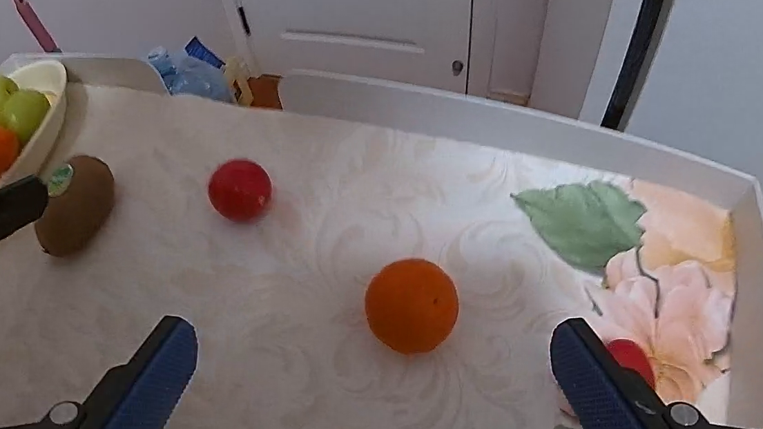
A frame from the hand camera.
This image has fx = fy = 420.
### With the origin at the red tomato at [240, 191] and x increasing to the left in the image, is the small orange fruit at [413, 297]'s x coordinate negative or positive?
Negative

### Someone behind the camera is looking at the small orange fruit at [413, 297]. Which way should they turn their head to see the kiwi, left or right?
Left

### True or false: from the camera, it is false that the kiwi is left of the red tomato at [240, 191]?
False

